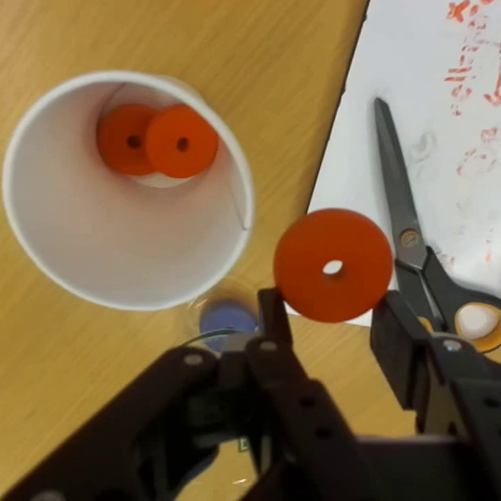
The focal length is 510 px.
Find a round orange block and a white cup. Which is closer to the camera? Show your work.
Round orange block: at (333, 235), depth ≈ 16.1 cm
White cup: at (135, 239), depth ≈ 23.6 cm
Depths: 16.1 < 23.6
Closer: round orange block
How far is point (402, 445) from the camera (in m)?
0.095
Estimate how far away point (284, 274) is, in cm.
16.4
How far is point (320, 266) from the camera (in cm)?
16.3
